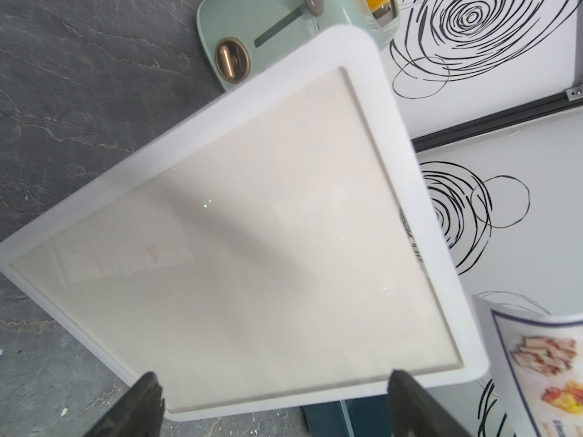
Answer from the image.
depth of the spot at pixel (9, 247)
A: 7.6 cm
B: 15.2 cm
B
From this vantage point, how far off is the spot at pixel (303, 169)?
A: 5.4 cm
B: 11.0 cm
B
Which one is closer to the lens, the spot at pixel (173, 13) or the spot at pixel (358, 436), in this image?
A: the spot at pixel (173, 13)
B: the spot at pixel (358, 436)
A
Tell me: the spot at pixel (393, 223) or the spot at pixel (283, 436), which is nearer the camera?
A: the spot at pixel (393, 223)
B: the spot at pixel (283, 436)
A
